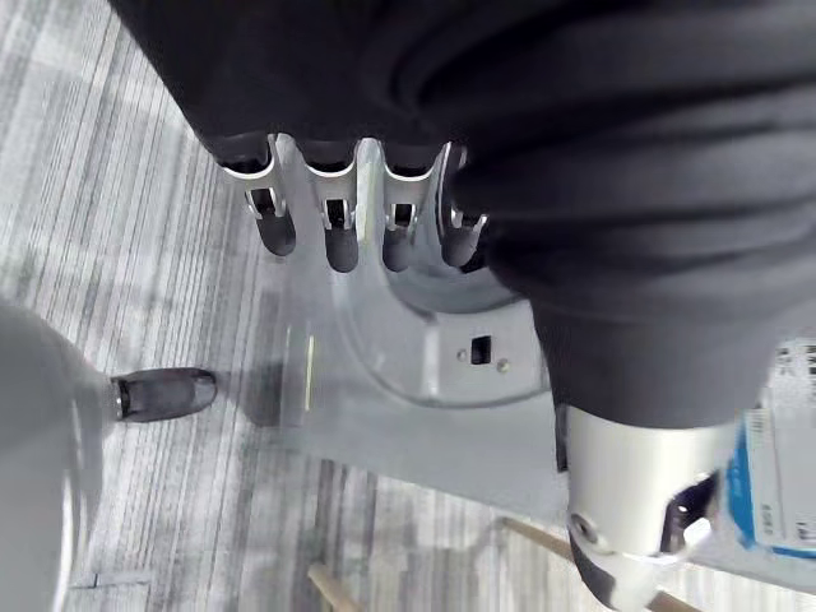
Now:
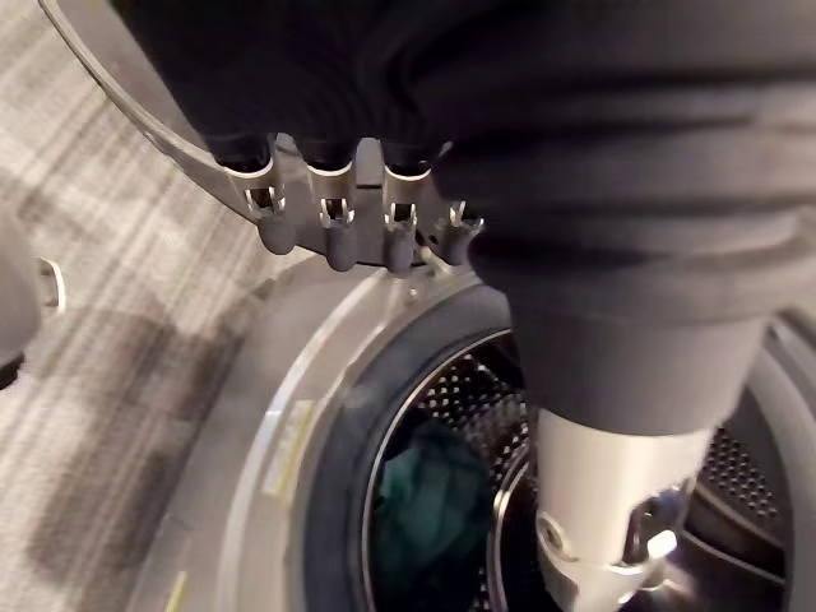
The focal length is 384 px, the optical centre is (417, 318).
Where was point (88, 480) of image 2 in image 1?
[251, 320]
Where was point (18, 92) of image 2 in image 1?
[107, 41]
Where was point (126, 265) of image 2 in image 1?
hidden
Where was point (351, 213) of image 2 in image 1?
on the gripper
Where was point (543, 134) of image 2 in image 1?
on the gripper
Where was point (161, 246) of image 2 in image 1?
hidden
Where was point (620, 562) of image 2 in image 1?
on the gripper
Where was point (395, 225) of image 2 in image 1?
on the gripper
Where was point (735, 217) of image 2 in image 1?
on the gripper
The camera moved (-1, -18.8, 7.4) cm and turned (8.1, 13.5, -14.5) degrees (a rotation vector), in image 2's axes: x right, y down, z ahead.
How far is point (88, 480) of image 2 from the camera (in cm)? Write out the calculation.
Match in image 1: (251, 320)
Lens distortion: small
With the camera's turn undone = (251, 320) rotated by (-8.1, -13.5, 14.5) degrees = (128, 318)
Disparity in y = 318 - 480 = -162 px
Pixels from centre = 318 - 318 = 0 px
Depth = (focal length * move down - pixels from centre * move ahead) / disparity = (384 * (-18.8) - 0 * 7.4) / (-162) = (-7219.2 - 0) / (-162) = -7219.2 / (-162) = 44.6 cm
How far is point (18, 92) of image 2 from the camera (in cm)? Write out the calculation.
Match in image 1: (107, 41)
Lens distortion: small
With the camera's turn undone = (107, 41) rotated by (-8.1, -13.5, 14.5) degrees = (63, -17)
Disparity in y = -17 - 92 = -109 px
Pixels from centre = -17 - 318 = -335 px
Depth = (focal length * move down - pixels from centre * move ahead) / disparity = (384 * (-18.8) - (-335) * 7.4) / (-109) = (-7219.2 - (-2479)) / (-109) = -4740.2 / (-109) = 43.5 cm
